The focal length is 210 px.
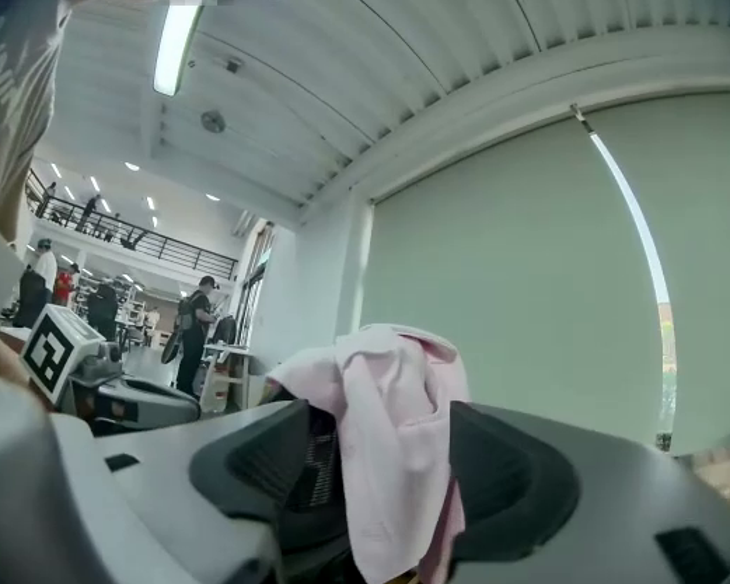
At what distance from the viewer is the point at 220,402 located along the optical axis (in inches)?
81.21

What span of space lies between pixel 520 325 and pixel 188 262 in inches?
339.59

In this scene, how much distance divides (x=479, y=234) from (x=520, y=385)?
83.7 centimetres

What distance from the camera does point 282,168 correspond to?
81.90 inches

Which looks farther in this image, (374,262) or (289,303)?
(289,303)

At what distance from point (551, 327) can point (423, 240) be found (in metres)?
0.953

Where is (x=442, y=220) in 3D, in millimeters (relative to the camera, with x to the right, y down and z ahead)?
(520, -489, 1351)

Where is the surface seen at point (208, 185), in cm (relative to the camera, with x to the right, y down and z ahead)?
(-180.6, -122.8, 199.4)

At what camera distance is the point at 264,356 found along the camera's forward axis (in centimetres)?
263.7

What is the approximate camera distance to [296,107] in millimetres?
1390

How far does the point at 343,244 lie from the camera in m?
1.774

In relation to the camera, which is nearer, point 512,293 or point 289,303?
point 512,293

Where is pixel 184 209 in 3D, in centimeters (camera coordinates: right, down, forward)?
(-594.3, -273.7, 556.1)

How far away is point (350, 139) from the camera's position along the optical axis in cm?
168.7

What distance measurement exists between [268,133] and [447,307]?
2.155m

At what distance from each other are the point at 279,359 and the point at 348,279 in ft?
4.227

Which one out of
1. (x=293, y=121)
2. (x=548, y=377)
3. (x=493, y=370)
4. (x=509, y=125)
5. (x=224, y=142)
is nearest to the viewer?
(x=548, y=377)

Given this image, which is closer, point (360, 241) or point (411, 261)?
point (411, 261)

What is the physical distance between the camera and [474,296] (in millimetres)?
1063

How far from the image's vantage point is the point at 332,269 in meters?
1.803

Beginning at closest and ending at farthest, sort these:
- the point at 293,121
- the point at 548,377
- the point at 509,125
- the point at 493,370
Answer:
the point at 548,377, the point at 493,370, the point at 509,125, the point at 293,121

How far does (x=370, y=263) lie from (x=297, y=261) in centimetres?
112.9

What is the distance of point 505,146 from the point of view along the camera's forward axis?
3.584ft
